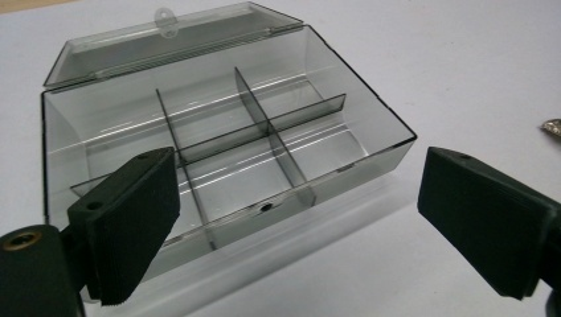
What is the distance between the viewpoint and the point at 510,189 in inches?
2.72

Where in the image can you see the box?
(218, 132)

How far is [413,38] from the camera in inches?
11.12

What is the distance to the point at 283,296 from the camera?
147 mm

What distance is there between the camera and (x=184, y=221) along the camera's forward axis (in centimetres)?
17.0

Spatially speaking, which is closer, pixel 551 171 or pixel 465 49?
pixel 551 171

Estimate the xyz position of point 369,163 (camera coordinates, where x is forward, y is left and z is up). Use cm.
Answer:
(14.9, -4.7, -0.3)

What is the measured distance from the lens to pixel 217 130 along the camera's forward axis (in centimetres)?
21.1

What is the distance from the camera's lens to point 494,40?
0.286 m

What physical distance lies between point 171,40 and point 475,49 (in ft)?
0.959

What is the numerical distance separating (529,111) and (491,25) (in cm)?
12.9

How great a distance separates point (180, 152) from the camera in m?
0.176

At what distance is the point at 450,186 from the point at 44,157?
6.98 inches

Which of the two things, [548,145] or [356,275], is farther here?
[548,145]

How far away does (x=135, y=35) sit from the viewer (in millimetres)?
271

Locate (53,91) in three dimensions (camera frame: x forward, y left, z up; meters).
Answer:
(0.170, 0.135, 0.040)

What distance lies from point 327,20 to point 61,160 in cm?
26.4

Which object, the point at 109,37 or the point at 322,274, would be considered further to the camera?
the point at 109,37
